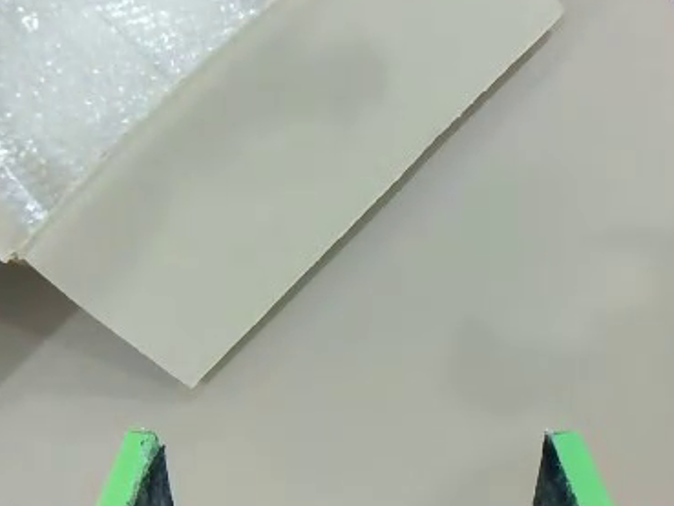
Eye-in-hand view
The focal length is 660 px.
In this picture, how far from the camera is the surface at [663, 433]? 37.9 cm
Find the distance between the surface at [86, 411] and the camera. 37.3 cm
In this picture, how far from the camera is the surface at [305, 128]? 33.8 cm
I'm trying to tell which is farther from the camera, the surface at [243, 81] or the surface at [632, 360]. the surface at [632, 360]
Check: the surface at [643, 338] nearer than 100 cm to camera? yes
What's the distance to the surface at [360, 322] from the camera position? 38.5 cm
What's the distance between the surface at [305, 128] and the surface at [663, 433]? 29.6 cm
